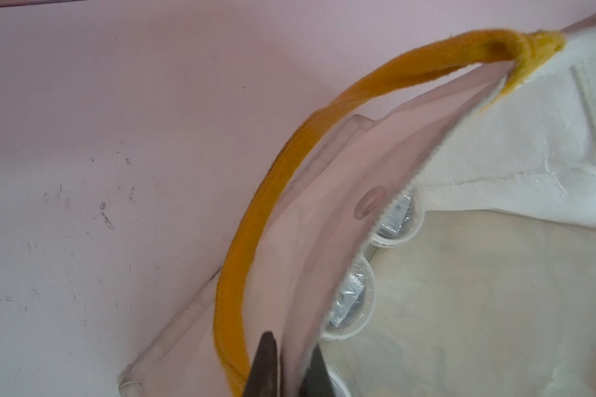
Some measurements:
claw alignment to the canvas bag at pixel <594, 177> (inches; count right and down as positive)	[+7, +0]
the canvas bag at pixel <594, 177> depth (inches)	7
